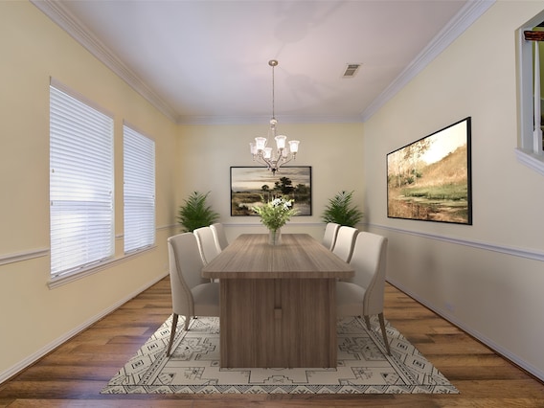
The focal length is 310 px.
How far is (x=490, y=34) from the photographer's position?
257 centimetres

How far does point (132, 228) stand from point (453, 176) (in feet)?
12.8

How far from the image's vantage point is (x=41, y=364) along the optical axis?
2322 millimetres

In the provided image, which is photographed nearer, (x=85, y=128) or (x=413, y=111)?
(x=85, y=128)

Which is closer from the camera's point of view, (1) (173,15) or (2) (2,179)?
(2) (2,179)

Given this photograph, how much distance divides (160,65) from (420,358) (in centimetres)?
408

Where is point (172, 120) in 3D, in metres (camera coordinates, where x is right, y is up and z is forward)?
(-1.86, 1.57, 5.73)

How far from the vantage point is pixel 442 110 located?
3315 mm

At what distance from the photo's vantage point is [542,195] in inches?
83.4

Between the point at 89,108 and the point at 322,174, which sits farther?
the point at 322,174

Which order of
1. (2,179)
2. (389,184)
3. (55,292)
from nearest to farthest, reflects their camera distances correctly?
(2,179) → (55,292) → (389,184)

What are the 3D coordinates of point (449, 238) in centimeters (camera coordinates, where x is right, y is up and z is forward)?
(180, -35, 316)

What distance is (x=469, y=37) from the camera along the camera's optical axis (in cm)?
284

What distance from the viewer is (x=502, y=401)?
75.1 inches

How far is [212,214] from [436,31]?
4.40m

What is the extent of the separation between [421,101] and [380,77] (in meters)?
0.75

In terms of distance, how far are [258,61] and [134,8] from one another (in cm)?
143

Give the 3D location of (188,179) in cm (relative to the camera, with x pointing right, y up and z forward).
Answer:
(-164, 48, 599)

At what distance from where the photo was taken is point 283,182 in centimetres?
597

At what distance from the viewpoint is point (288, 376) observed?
83.9 inches

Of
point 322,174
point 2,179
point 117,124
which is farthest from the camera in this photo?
point 322,174

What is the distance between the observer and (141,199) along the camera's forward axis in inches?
175

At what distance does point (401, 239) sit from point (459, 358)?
2062 millimetres
